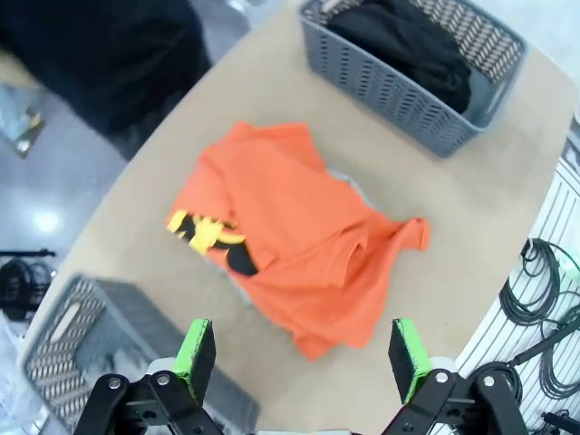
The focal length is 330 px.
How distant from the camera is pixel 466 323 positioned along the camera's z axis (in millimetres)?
417

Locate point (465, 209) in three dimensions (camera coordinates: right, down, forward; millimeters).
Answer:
(265, -12, 446)

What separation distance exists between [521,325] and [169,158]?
744 millimetres

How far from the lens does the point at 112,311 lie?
0.33m

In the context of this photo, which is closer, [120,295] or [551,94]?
[120,295]

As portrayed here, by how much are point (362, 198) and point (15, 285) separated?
1980 millimetres

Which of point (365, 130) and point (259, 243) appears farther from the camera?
point (365, 130)

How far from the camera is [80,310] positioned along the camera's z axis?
15.46 inches

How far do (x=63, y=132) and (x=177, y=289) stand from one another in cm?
163.7

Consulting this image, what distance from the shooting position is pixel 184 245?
0.47 m

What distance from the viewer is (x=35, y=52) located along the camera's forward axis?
13.85 inches

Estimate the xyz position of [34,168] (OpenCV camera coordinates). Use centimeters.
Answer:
(-149.1, -29.0, 150.1)

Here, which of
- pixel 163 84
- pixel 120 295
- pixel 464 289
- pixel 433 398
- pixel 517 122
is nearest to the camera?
pixel 433 398

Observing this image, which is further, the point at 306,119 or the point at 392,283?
the point at 306,119

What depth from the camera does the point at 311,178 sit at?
40.5 cm

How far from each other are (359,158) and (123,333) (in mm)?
451

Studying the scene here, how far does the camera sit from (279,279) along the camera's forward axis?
38.7 centimetres

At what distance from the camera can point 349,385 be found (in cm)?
41.7

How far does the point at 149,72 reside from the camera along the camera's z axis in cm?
54.9

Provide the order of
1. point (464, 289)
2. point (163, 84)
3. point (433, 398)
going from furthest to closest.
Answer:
point (163, 84) > point (464, 289) > point (433, 398)

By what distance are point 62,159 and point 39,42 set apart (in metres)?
1.43

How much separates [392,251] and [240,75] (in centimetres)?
37.0

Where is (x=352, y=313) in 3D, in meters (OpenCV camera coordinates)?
(0.078, 0.117, 0.386)
